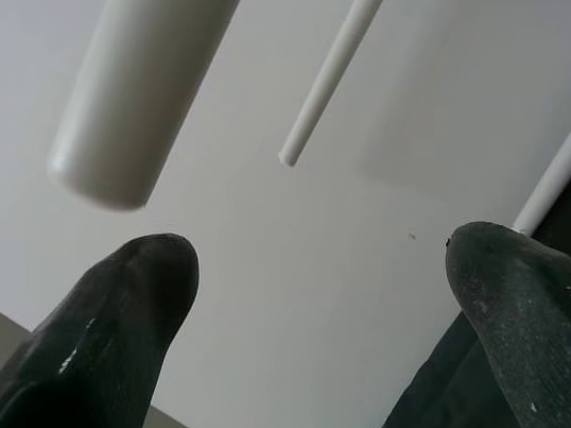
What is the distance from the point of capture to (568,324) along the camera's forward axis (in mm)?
63

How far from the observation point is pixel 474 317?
9.0cm

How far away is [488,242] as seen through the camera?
0.281 feet

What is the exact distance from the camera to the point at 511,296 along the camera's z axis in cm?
7.7

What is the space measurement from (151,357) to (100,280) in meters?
0.018

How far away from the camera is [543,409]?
2.67 inches

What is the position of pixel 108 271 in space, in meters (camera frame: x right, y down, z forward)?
(-0.031, 0.010, 0.075)

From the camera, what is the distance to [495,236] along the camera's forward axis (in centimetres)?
8.6

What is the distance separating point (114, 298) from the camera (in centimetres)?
6.8

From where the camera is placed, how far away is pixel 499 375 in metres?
0.081

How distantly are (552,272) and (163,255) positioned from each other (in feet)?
0.224

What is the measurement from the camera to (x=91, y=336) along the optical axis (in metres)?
0.062

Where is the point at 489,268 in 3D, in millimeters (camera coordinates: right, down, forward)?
(39, 10, 84)

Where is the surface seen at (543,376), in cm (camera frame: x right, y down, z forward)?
(4.0, 2.5, 6.7)
